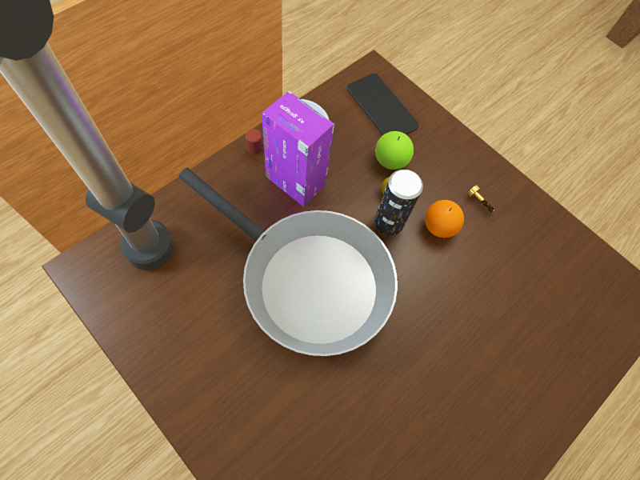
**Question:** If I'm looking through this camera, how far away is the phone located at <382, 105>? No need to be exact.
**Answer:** It's about 946mm away.

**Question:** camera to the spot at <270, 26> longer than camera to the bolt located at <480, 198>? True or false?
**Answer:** True

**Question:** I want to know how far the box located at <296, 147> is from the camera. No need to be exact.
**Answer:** 710mm.

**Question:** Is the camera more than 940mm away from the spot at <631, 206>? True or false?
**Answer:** True

